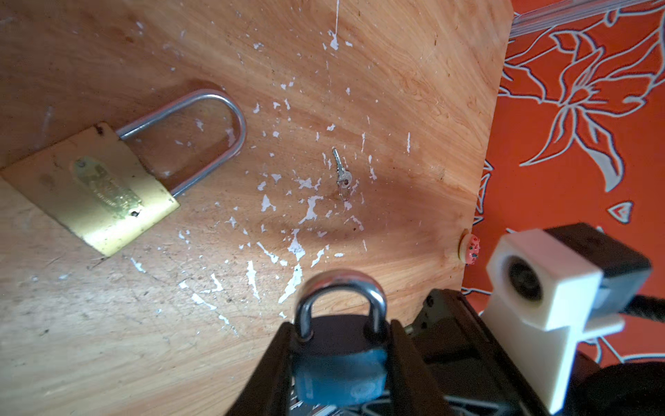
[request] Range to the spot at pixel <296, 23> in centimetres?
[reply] Approx. 20.3 centimeters
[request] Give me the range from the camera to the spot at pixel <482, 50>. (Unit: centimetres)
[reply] Approx. 49.2 centimeters
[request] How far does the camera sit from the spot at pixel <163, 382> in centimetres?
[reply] Approx. 17.2 centimeters
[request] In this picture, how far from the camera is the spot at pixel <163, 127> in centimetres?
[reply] Approx. 15.1 centimeters
